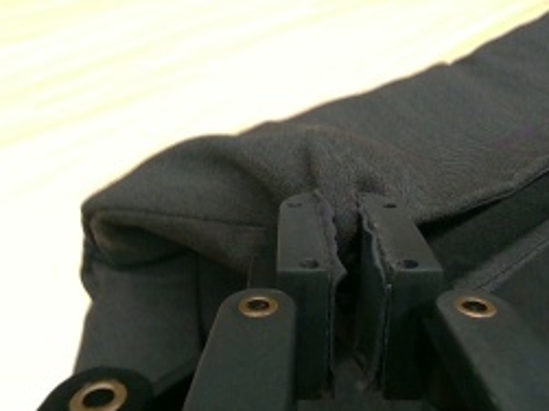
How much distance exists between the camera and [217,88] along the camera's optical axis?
0.271 m

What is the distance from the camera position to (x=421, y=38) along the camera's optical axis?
0.307 meters

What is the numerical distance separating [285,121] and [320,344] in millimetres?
184

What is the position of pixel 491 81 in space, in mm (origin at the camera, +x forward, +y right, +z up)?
(270, 126, 72)

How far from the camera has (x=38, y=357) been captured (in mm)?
176

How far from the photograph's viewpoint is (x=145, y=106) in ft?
0.855

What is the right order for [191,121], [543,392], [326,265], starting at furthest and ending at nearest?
[191,121], [326,265], [543,392]

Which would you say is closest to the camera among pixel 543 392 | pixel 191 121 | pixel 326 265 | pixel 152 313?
pixel 543 392

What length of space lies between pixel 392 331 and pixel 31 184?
200mm

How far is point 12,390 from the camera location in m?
0.168

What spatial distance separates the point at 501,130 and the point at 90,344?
0.700 feet

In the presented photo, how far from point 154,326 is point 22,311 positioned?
53mm

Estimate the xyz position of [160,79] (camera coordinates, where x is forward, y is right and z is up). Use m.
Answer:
(0.275, -0.065, 0.072)

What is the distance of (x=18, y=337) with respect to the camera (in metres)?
0.180

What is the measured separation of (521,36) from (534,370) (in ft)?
1.003

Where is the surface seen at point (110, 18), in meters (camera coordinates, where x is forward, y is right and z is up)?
(0.312, -0.106, 0.121)

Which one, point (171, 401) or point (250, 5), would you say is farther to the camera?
point (250, 5)

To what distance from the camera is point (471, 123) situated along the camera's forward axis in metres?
0.244

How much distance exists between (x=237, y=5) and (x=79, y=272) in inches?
8.49

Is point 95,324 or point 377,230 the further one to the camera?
point 95,324

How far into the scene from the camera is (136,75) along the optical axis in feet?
0.908

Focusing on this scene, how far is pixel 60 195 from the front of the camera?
0.222 m

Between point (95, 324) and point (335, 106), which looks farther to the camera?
point (335, 106)
